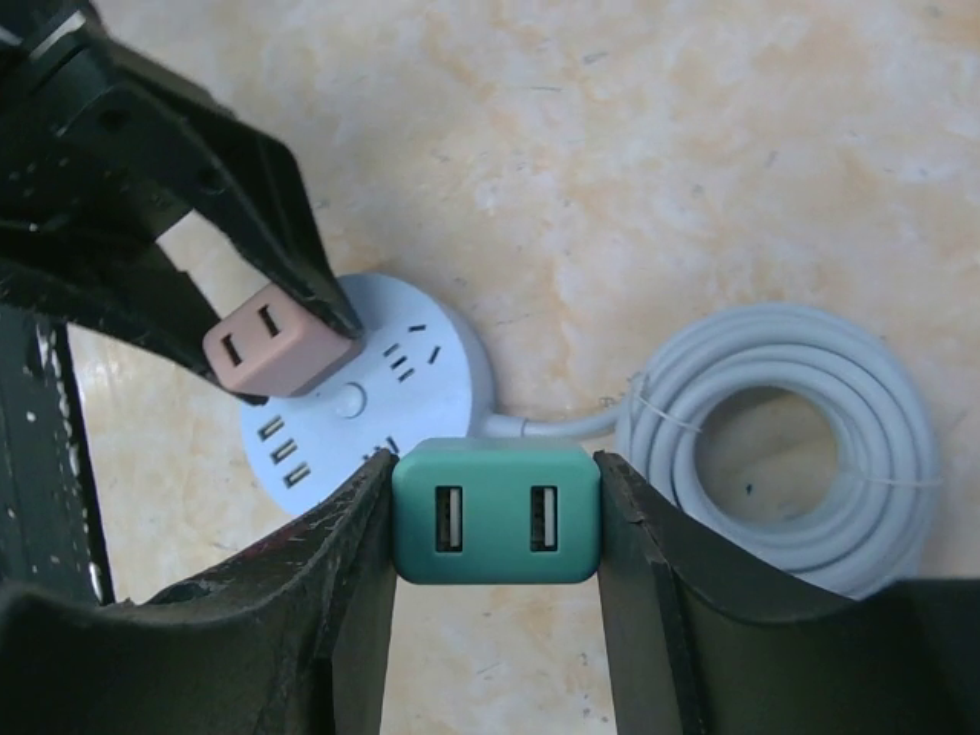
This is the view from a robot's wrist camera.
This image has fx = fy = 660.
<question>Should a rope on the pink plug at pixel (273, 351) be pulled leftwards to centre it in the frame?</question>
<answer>No</answer>
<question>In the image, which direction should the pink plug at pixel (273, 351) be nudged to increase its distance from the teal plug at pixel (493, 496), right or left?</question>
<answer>Left</answer>
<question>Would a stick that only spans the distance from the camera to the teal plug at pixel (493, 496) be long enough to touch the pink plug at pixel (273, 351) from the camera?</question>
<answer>No</answer>
